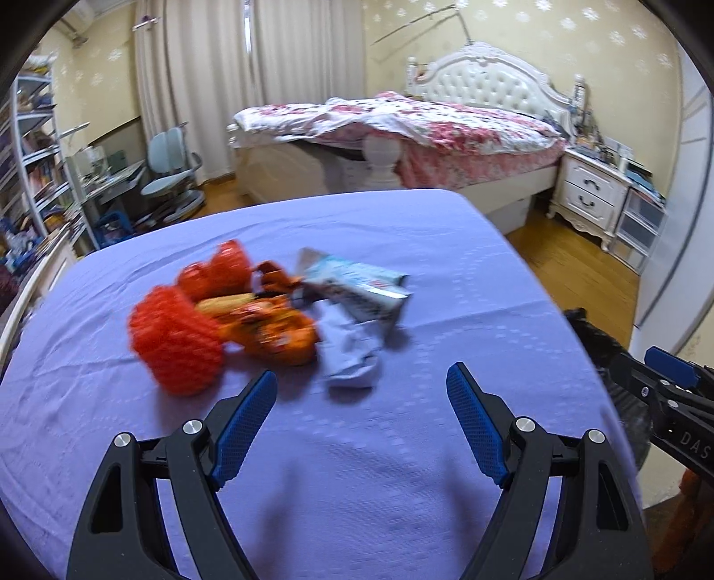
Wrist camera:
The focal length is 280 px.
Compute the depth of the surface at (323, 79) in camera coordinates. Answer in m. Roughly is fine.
~2.27 m
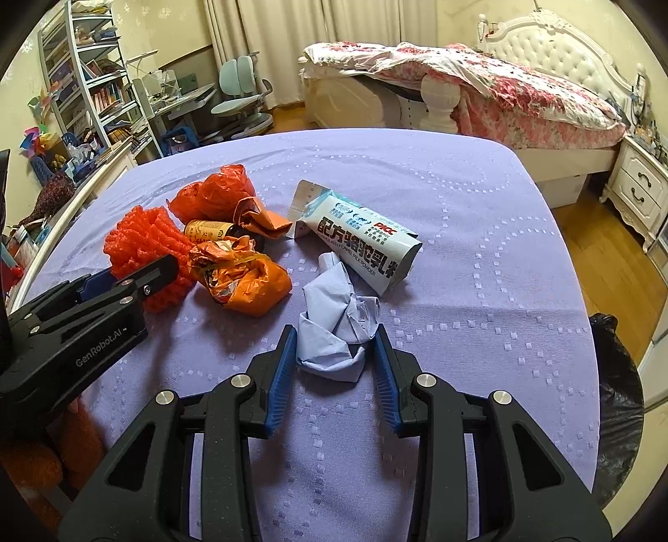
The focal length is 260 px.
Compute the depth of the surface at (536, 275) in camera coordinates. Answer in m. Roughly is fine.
~0.13 m
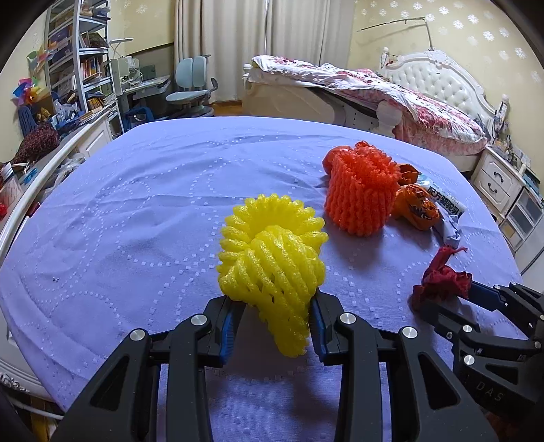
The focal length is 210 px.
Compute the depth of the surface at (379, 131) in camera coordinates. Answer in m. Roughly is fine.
~0.62 m
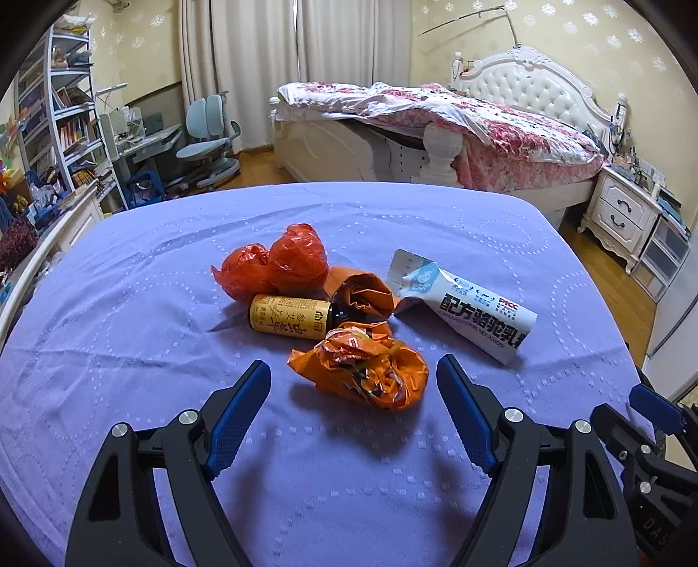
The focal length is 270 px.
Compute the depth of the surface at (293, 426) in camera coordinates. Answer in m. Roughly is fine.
~0.12 m
